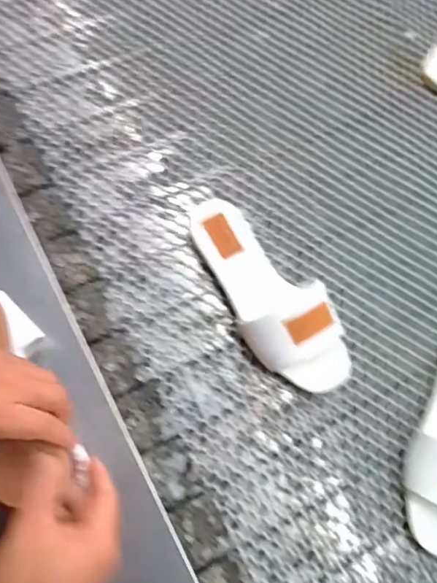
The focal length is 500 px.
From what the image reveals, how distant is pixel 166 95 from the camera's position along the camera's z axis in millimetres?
673

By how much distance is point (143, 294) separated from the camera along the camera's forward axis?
575mm

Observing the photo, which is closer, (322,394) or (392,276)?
(322,394)

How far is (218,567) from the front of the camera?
49.0cm

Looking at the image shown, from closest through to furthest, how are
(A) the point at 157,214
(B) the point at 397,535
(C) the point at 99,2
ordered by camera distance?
(B) the point at 397,535
(A) the point at 157,214
(C) the point at 99,2

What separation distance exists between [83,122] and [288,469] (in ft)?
1.59

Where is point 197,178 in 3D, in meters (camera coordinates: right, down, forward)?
(-0.026, -0.141, 0.633)

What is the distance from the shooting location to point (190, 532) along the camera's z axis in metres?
0.50

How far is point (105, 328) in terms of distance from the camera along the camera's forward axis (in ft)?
1.84

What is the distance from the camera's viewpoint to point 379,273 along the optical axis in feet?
2.01

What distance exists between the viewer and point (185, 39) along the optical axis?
2.321ft

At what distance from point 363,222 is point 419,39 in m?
0.31

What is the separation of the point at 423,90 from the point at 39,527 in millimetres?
704

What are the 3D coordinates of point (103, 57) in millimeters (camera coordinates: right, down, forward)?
(-151, -308, 684)

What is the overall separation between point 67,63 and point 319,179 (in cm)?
36.0

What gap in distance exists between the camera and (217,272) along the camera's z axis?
22.88 inches

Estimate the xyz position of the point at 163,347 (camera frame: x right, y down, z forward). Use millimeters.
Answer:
(-61, 64, 559)

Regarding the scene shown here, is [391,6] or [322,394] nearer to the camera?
[322,394]

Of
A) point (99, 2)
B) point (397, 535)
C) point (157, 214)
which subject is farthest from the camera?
point (99, 2)

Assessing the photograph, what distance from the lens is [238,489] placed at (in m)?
0.51

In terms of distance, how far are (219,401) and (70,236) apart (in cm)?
25.8

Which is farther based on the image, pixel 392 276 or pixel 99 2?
pixel 99 2

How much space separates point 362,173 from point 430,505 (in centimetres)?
41.5
